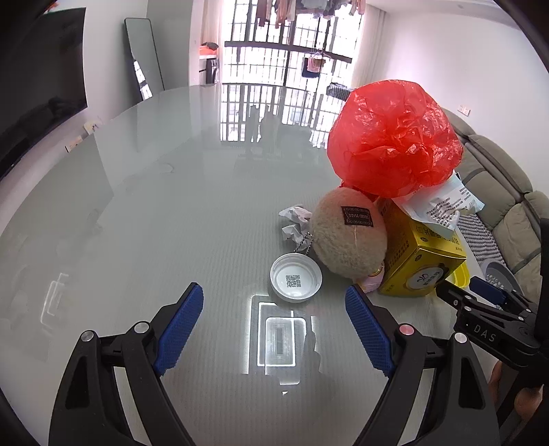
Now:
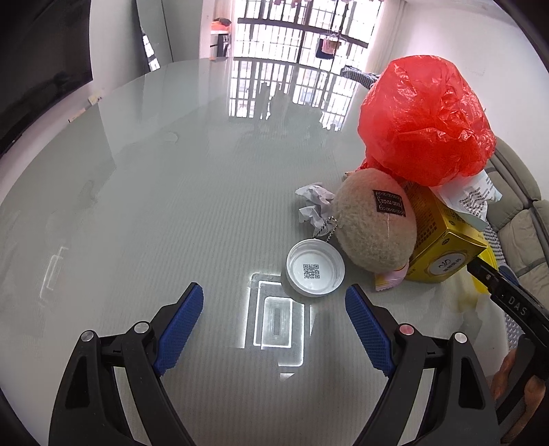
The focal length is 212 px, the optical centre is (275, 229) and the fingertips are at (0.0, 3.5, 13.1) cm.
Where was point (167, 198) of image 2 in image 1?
[168, 223]
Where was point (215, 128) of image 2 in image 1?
[209, 153]
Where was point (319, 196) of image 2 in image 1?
[298, 215]
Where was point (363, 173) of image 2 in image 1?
[335, 192]
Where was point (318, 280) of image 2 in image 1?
[299, 288]
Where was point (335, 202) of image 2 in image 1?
[311, 220]
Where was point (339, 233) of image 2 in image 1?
[315, 246]
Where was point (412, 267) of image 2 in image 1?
[390, 282]
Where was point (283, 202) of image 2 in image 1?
[271, 223]
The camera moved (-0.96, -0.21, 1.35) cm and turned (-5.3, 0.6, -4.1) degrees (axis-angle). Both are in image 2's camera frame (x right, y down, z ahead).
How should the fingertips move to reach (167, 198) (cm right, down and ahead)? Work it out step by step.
In image 1: (168, 223)
Lens distortion: too large to triangulate
Depth ≈ 15.6 cm
Right of the camera ≈ -8.8 cm
Down from the camera ≈ -2.5 cm
From the fingertips = (right, down, depth) − fingertips = (-8.8, -2.5, 15.6) − (0.0, 3.5, 13.1) = (-8.8, -6.0, 2.5) cm
If I closed now, would that point be between the fingertips? no
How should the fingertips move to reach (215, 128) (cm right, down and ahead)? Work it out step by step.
In image 1: (209, 153)
Lens distortion: too large to triangulate
Depth ≈ 23.2 cm
Right of the camera ≈ -7.3 cm
Down from the camera ≈ -12.4 cm
From the fingertips = (right, down, depth) − fingertips = (-7.3, -12.4, 23.2) − (0.0, 3.5, 13.1) = (-7.3, -15.9, 10.1) cm
If I closed now, would that point be between the fingertips? no
